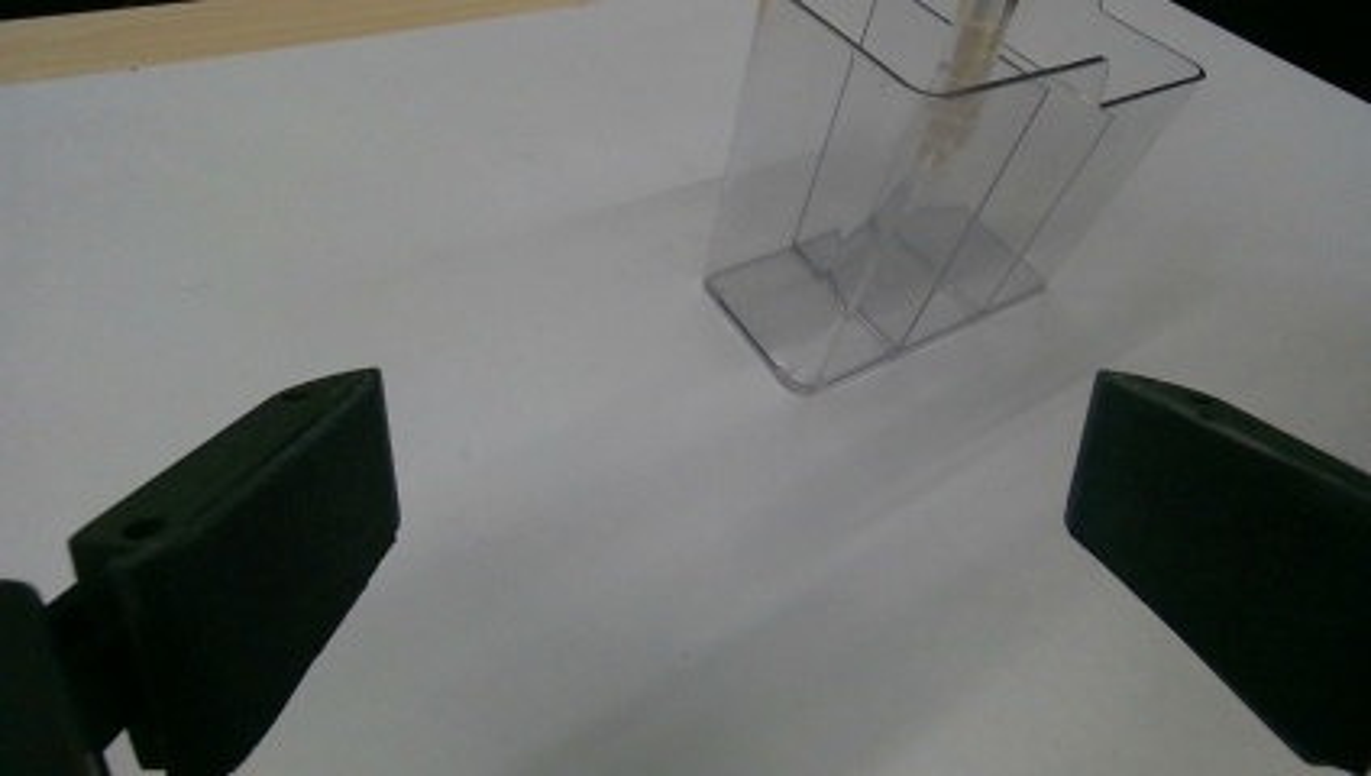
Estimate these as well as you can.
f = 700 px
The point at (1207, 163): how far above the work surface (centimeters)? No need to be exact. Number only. 0
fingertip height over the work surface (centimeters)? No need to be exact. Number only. 8
